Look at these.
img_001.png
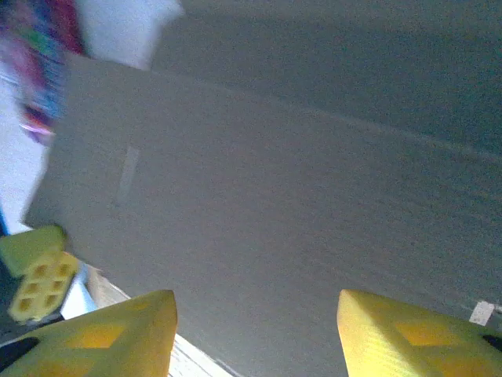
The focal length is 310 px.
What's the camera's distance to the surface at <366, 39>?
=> approximately 14.7 centimetres
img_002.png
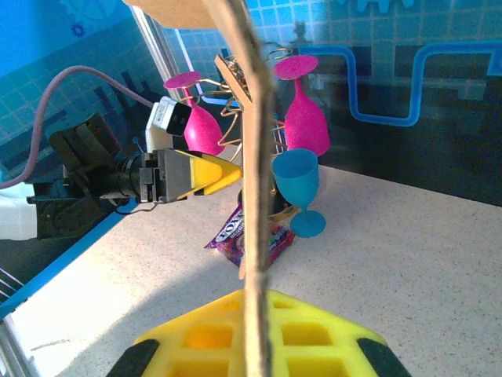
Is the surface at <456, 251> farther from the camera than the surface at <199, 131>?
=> no
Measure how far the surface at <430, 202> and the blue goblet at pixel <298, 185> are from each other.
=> approximately 29.0 centimetres
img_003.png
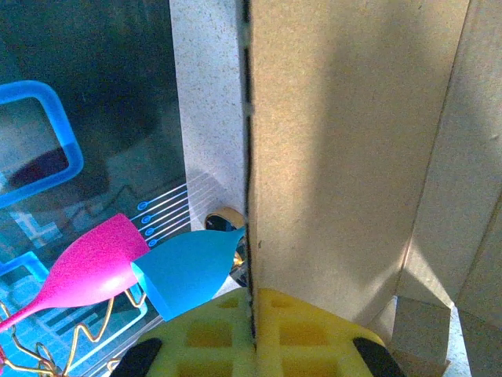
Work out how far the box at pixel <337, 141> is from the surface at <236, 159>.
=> approximately 27.7 centimetres
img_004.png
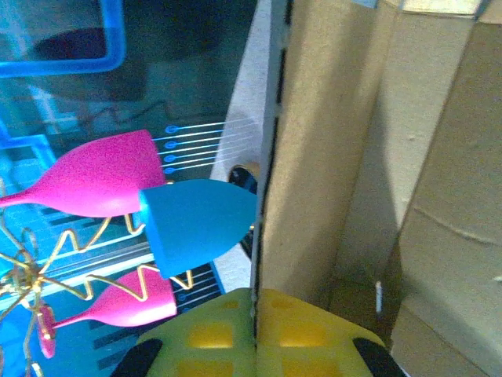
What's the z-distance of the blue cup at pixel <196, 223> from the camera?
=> approximately 25.2 centimetres
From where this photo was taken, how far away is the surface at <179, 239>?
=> approximately 24.3 centimetres
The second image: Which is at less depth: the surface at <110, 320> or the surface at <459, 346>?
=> the surface at <459, 346>
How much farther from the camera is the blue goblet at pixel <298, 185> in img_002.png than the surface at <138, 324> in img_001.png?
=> 46.1 centimetres
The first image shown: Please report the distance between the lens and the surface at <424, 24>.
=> approximately 13.2 centimetres
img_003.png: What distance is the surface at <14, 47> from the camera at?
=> approximately 27.1 centimetres
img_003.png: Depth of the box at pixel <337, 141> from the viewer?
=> approximately 11.9 centimetres
